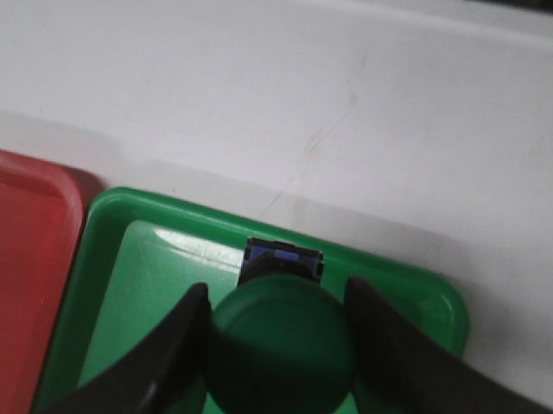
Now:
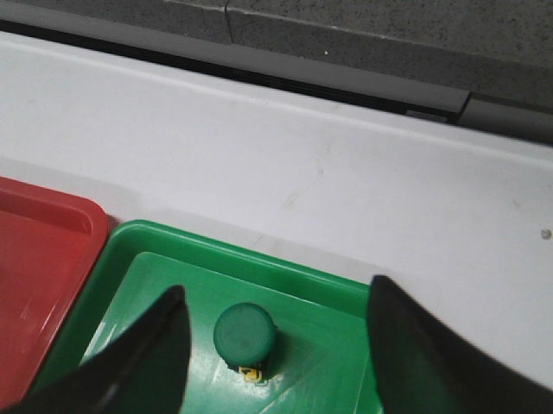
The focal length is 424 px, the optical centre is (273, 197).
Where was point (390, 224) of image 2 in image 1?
[446, 172]
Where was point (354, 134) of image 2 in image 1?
[402, 37]
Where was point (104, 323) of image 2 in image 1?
[104, 306]
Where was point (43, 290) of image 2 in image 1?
[30, 267]
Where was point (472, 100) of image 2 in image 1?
out of view
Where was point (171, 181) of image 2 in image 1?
[158, 122]
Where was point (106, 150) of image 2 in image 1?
[70, 79]
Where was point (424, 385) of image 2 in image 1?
on the gripper
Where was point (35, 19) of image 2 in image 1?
out of view
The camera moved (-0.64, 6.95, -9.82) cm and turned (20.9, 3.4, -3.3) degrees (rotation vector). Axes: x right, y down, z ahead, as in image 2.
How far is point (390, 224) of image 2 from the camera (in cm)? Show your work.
Match in image 1: (446, 172)
Lens distortion: small
Without the rotation = (446, 172) rotated by (-20.9, -3.4, 3.3) degrees = (422, 339)
Parallax in y = 339 - 224 = 115 px
Pixels from centre = 339 - 197 = 142 px
Depth = (focal length * move down - pixels from centre * move ahead) / parallax = (424 * 6.95 - 142 * (-9.82)) / 115 = (2946.8 - (-1394.44)) / 115 = 4341.24 / 115 = 37.7 cm
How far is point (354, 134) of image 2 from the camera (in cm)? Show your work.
Match in image 1: (402, 37)
Lens distortion: small
Without the rotation = (402, 37) rotated by (-20.9, -3.4, 3.3) degrees = (372, 206)
Parallax in y = 206 - 134 = 72 px
Pixels from centre = 206 - 197 = 9 px
Depth = (focal length * move down - pixels from centre * move ahead) / parallax = (424 * 6.95 - 9 * (-9.82)) / 72 = (2946.8 - (-88.38)) / 72 = 3035.18 / 72 = 42.2 cm
